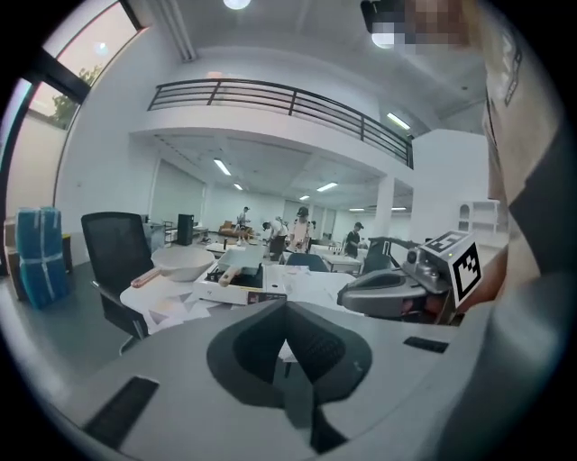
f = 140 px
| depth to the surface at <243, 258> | 0.65 m |
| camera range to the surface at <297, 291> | 0.65 m |
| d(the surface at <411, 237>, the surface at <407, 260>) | 3.49 m |
